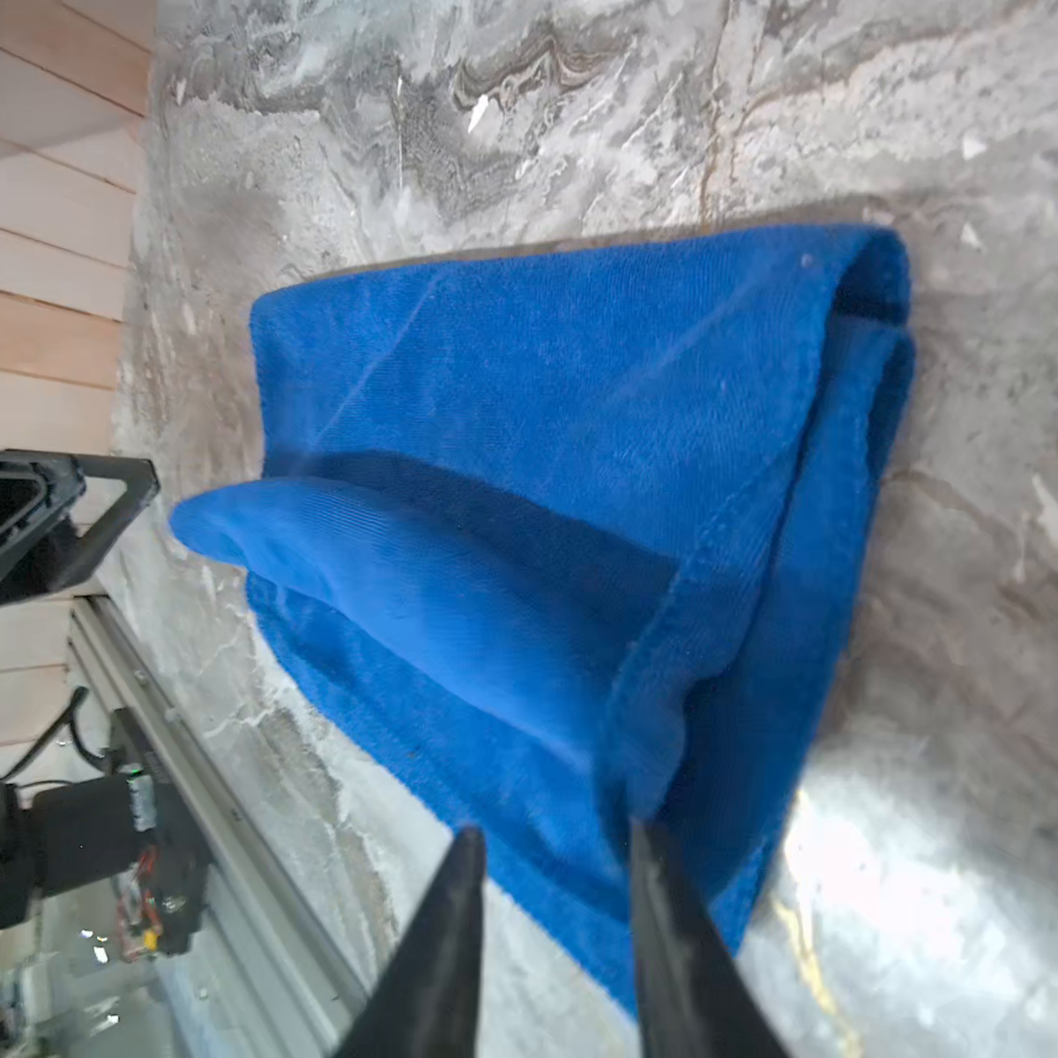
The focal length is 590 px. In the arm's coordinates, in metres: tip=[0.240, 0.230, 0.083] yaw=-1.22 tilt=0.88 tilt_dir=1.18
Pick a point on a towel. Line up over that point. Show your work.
Towel: at (547, 531)
Where the gripper would land: (721, 763)
Error right in the image ≈ -0.056 m
Error up in the image ≈ 0.054 m
Image right, in the arm's axes = (cos(yaw), sin(yaw)) = (cos(-1.22), sin(-1.22)) = (0.344, -0.939)
Image up, in the arm's axes = (-sin(yaw), cos(yaw)) = (0.939, 0.344)
Move = error right × image right + error up × image up = -0.056 × (0.344, -0.939) + 0.054 × (0.939, 0.344) = (0.031, 0.071) m
New position = tip + move = (0.240, 0.230) + (0.031, 0.071) = (0.271, 0.301) m
Distance to move = √(0.031² + 0.071²) = 0.077 m
Lined up before the move (within 0.02 m)? 0.077 ≥ 0.02, so no
